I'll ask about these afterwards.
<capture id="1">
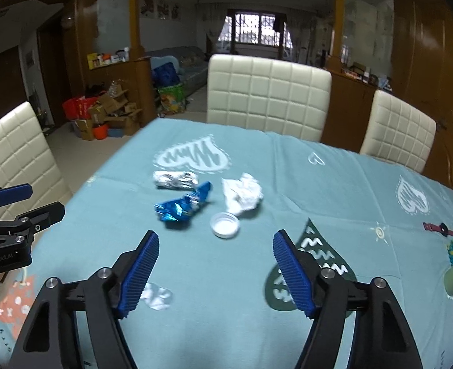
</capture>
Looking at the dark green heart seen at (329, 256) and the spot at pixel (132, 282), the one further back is the dark green heart seen at (329, 256).
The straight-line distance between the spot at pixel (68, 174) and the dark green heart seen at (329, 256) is 215.9 cm.
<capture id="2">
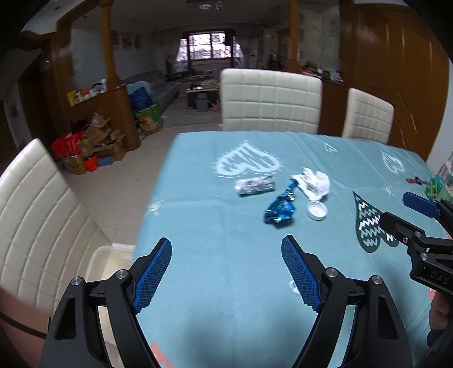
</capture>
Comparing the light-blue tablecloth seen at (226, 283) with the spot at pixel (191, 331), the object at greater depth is the light-blue tablecloth seen at (226, 283).
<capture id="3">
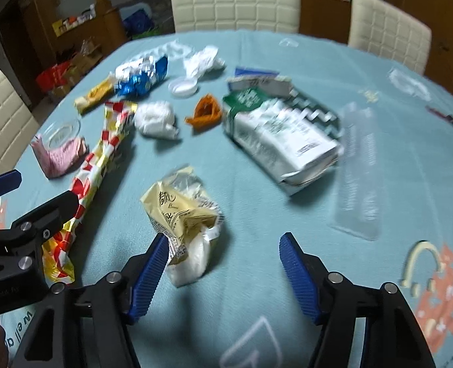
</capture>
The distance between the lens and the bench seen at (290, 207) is 16.2 cm.
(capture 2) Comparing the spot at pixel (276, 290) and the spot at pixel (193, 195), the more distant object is the spot at pixel (193, 195).
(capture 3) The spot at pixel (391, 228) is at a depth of 14.2 cm.
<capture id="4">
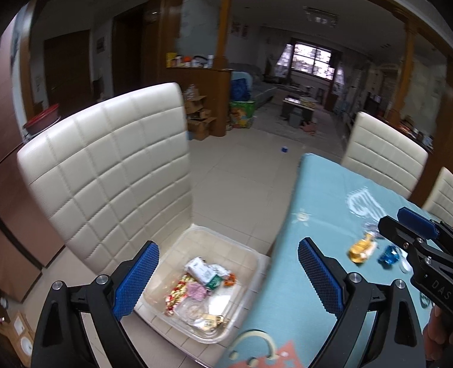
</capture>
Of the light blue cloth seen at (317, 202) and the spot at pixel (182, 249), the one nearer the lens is the light blue cloth seen at (317, 202).
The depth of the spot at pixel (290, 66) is 459.2 cm.
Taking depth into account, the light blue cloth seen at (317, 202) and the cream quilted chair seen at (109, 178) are 45.8 cm apart.
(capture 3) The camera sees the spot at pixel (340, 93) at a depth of 25.4 cm.
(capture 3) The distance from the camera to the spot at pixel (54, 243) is 13.3 cm.
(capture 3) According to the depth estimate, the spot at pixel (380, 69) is 32.9 cm from the camera.
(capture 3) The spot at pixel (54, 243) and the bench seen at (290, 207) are 21.5 cm apart.
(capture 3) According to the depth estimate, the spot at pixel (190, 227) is 13.0 cm from the camera.
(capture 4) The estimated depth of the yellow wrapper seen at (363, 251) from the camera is 26.3 cm.
